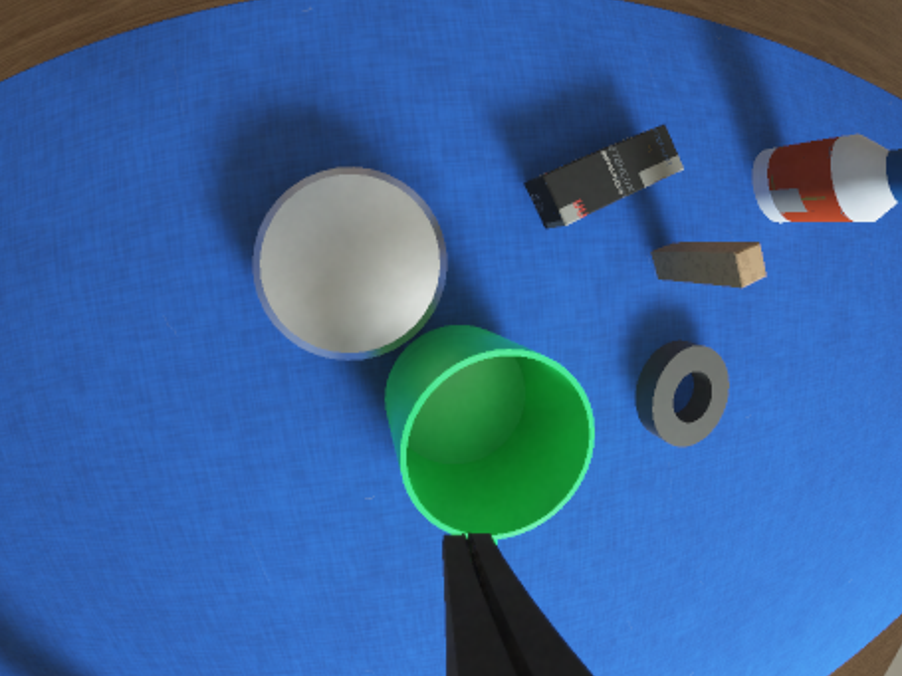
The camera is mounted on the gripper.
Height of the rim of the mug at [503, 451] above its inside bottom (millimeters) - 73 mm
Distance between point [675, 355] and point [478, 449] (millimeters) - 125 mm
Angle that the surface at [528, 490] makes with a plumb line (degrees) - 0 deg
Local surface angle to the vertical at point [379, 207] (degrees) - 90 deg
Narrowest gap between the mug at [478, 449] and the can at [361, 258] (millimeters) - 8 mm
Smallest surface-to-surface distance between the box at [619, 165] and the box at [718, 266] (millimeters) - 38 mm
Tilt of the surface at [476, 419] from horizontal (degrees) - 0 deg
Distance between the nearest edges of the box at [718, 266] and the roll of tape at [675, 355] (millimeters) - 40 mm
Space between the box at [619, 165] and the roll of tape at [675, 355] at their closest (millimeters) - 94 mm
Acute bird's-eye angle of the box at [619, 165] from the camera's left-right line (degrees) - 27 deg
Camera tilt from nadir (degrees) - 15 deg
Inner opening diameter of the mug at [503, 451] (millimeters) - 74 mm
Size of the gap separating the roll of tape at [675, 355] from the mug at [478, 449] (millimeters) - 73 mm
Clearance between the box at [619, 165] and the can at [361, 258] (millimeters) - 57 mm
